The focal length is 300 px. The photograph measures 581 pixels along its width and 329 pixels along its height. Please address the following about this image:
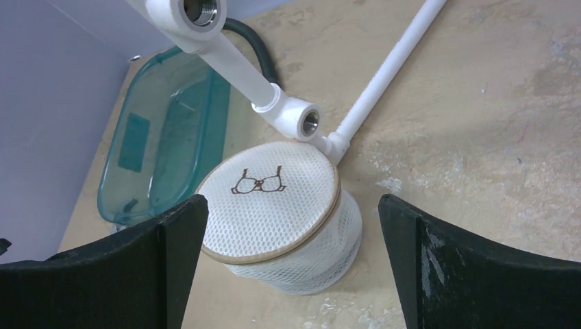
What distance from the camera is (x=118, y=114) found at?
31.45 inches

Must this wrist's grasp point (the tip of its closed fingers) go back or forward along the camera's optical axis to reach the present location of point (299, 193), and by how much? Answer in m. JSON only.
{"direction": "forward", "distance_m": 0.137}

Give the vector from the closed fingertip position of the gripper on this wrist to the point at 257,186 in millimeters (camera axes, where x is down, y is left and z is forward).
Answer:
(1, 37, 150)

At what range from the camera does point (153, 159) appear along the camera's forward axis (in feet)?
2.08

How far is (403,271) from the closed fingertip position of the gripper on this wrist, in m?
0.06

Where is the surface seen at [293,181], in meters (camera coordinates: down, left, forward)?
(0.012, 0.003, 0.299)

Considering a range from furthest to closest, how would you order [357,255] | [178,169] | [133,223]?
[178,169]
[133,223]
[357,255]

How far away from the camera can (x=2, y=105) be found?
0.66 meters

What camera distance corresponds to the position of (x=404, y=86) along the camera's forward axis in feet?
1.39

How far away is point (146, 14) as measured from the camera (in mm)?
182

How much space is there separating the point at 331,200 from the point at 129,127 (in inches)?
20.50

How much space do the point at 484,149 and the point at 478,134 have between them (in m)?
0.02

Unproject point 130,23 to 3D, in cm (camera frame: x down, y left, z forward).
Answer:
(-38.6, 43.8, 77.8)

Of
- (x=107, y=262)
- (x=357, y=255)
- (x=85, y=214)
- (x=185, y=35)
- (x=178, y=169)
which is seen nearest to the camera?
(x=107, y=262)

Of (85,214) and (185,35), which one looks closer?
(185,35)

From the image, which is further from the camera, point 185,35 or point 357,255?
point 357,255

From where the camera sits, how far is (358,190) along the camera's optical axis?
0.40 m

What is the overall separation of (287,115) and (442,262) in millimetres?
219

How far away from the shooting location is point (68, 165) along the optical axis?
2.485ft

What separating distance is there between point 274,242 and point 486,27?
401 millimetres

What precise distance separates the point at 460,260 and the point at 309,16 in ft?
1.94

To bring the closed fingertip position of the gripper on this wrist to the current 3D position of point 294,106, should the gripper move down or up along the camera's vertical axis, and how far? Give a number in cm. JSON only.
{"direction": "up", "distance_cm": 7.5}

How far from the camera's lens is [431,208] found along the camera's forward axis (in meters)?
0.35

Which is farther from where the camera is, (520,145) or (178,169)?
(178,169)

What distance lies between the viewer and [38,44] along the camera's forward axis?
723 millimetres

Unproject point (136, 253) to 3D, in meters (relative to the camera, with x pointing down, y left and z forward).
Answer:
(0.024, 0.045, 0.084)

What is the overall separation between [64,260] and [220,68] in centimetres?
19.4
